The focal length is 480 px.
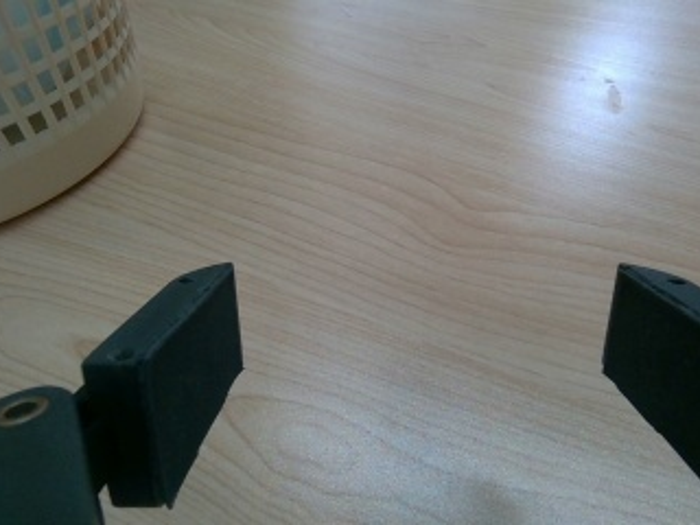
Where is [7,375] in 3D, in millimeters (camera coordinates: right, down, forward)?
(-113, 37, 164)

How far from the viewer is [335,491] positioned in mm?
137

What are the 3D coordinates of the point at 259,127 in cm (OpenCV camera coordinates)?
(-4.7, -7.1, 25.3)

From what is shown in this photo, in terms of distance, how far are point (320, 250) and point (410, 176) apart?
62mm

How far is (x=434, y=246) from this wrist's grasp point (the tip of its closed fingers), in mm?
89

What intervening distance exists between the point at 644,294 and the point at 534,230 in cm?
12.2

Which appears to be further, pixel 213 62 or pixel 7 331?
pixel 213 62

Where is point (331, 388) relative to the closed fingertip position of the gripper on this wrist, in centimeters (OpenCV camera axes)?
(-2.2, 3.5, 4.6)

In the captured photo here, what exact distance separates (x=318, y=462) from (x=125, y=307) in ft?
0.306

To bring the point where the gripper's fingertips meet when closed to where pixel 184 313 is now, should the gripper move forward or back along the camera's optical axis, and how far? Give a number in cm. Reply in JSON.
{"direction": "back", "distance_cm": 3.5}

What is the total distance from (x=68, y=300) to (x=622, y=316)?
0.183 meters

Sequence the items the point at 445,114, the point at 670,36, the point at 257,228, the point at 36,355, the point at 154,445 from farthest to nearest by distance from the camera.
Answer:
the point at 670,36 → the point at 445,114 → the point at 257,228 → the point at 36,355 → the point at 154,445

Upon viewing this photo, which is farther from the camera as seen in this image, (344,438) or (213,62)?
(213,62)

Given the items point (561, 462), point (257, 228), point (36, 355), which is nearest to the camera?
point (561, 462)

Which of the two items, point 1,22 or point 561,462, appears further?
point 1,22

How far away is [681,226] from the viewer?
202mm

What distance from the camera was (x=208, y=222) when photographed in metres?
0.208

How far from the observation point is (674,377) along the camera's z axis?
0.077m

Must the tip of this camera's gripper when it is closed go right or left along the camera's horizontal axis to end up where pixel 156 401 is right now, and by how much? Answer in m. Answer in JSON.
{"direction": "left", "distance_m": 0.042}

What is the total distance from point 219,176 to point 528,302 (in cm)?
15.0

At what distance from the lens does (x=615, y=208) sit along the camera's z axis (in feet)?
0.688

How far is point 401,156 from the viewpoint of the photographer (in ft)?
0.775

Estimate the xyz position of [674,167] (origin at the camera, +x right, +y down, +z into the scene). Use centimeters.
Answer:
(16.4, -4.8, 22.9)

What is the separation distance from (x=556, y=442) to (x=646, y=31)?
1.064ft

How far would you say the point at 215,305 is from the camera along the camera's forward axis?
88mm

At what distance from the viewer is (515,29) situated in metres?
0.329

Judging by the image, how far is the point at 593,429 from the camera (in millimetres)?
146
